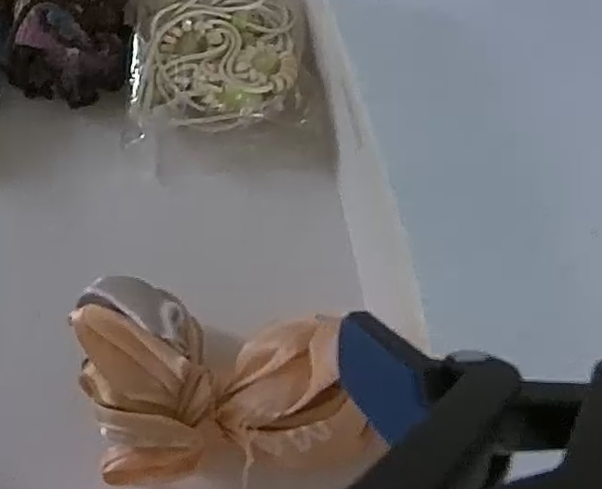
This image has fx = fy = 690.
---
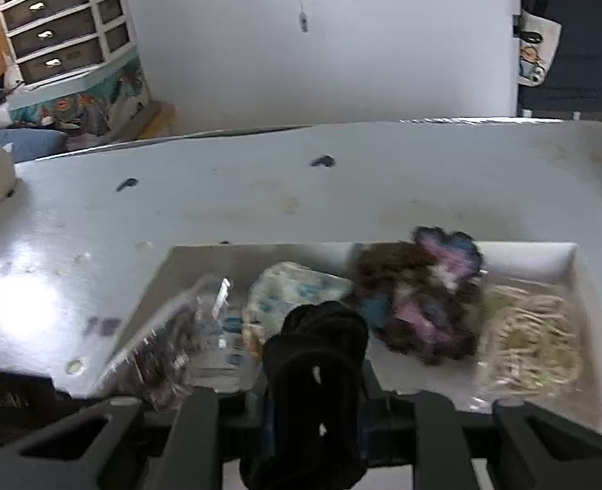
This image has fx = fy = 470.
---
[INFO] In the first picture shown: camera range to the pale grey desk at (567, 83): 0.315 m
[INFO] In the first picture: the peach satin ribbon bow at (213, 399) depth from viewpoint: 0.207 m
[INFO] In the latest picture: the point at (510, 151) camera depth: 0.504 m
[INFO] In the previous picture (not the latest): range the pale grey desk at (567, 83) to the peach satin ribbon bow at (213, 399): 0.226 m
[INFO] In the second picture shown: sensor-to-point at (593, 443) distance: 0.066 m
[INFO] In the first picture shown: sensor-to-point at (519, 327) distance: 0.250 m
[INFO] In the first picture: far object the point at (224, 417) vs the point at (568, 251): the point at (568, 251)
